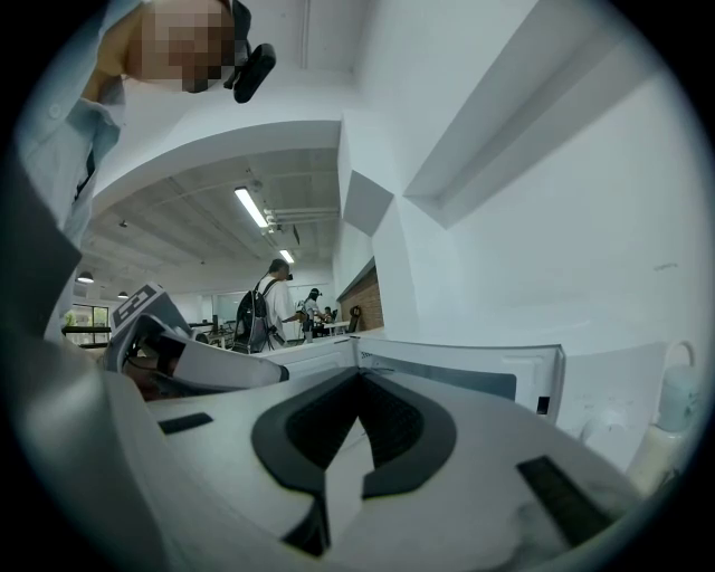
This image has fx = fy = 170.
<question>Compute the depth of the surface at column 457, row 151 in camera coordinates. (in mm)</question>
<answer>Approx. 369 millimeters.</answer>
<question>What is the distance between the surface at column 226, row 198 and the surface at column 363, row 303, measured point to point, in mm?</question>
<answer>Approx. 2806 millimeters.</answer>
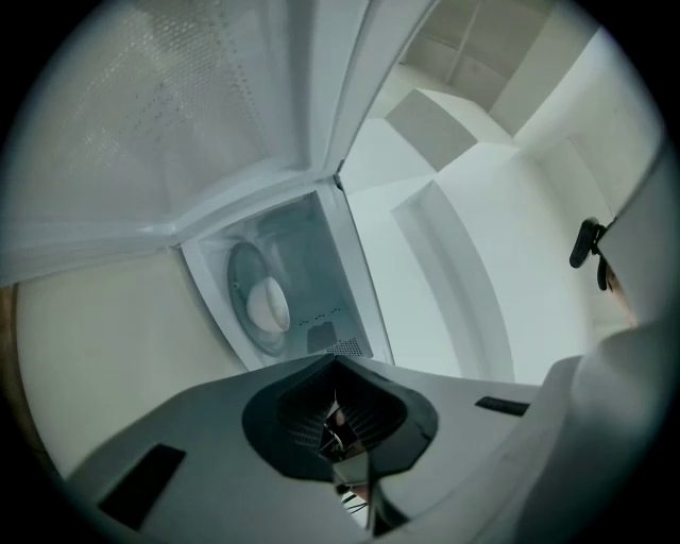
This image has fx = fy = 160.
<question>Compute the depth of the surface at column 214, row 288 in camera coordinates. (in mm)</question>
<answer>Approx. 187 millimeters.</answer>
<question>What is the distance between the surface at column 299, row 141 and the surface at column 390, row 255, measured point to point, in mm?</question>
<answer>Approx. 557 millimeters.</answer>
